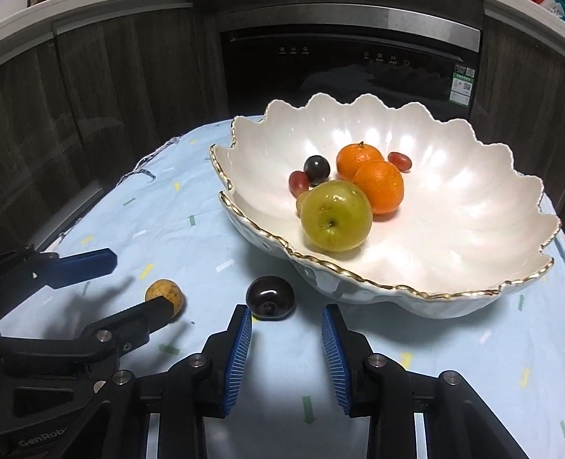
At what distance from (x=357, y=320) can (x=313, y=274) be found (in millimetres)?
62

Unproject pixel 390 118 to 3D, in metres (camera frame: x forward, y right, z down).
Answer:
(0.275, 0.130, -0.136)

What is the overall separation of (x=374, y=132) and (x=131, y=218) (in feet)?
0.934

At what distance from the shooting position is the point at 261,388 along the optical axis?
4.66 inches

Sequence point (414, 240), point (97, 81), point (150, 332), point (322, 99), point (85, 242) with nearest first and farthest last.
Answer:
1. point (150, 332)
2. point (414, 240)
3. point (85, 242)
4. point (322, 99)
5. point (97, 81)

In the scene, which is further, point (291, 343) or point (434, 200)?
point (434, 200)

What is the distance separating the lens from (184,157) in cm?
31.3

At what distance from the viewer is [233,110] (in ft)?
2.119

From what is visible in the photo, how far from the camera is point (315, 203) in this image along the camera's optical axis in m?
0.160

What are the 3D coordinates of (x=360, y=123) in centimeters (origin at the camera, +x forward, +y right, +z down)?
(28.2, 9.3, -12.8)

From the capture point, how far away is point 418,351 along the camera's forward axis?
125mm

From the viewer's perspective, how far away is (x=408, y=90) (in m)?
0.424

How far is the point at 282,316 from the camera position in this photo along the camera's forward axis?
146mm

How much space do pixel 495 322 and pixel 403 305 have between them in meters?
0.099

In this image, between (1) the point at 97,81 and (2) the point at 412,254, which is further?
(1) the point at 97,81

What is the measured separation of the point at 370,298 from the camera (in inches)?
4.04

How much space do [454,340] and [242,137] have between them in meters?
0.224

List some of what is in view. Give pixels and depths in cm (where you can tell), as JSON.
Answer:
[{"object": "green apple", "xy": [335, 215], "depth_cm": 15.5}, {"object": "tan fruit", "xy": [165, 295]}, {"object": "white scalloped bowl", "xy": [471, 213], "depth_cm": 19.8}, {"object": "built-in oven", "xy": [346, 65], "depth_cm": 44.9}, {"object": "dark plum", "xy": [269, 298], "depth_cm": 14.2}]
